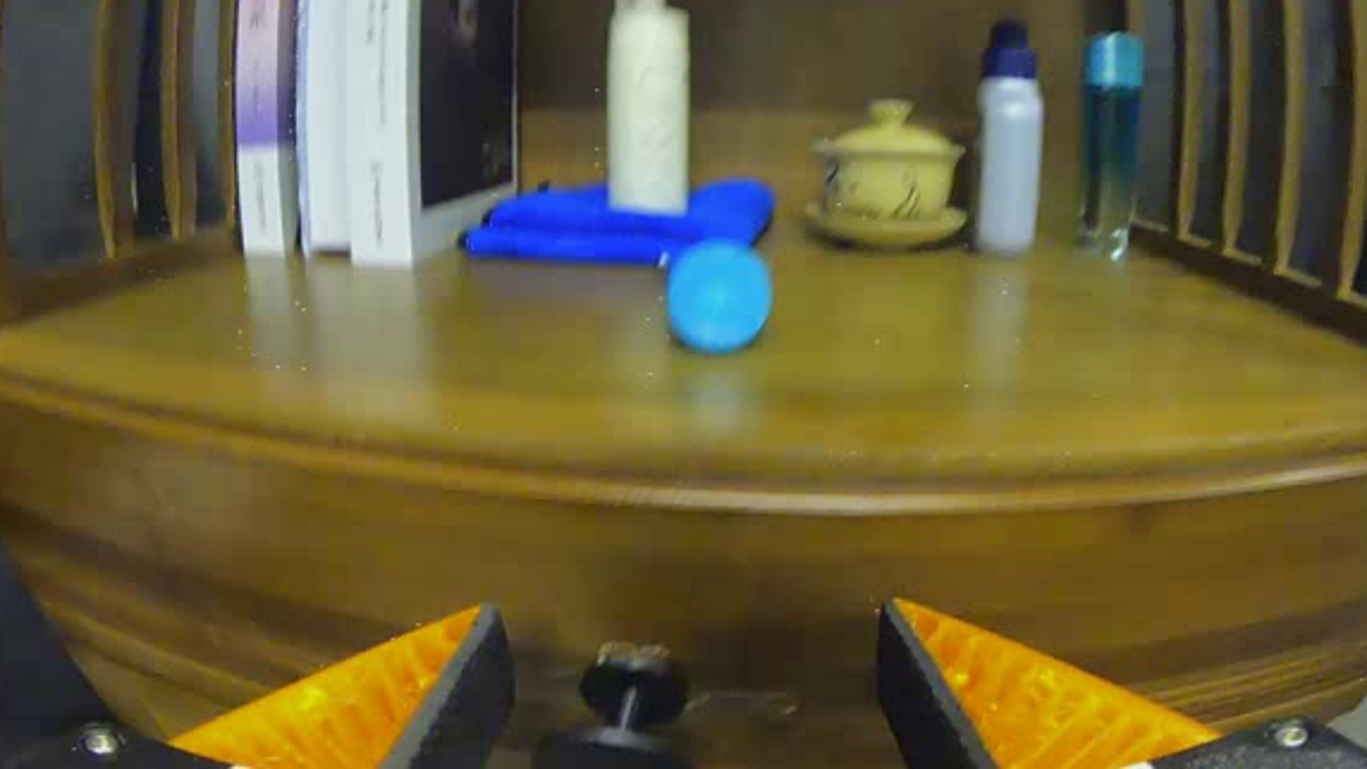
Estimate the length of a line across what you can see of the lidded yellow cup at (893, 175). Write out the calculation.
True span ≈ 6.8 cm
Opposite edges: (823, 175), (954, 175)
Apparent span = 954 − 823 = 131 px
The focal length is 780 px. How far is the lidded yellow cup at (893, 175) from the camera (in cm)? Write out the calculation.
Depth = focal length × true span ÷ apparent span = 780 × 6.8 ÷ 131 = 40.5 cm
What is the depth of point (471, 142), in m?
0.425
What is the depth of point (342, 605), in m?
0.176
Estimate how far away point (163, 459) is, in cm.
17.4
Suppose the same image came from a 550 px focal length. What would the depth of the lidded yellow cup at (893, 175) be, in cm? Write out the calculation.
Depth = focal length × true span ÷ apparent span = 550 × 6.8 ÷ 131 = 28.5 cm
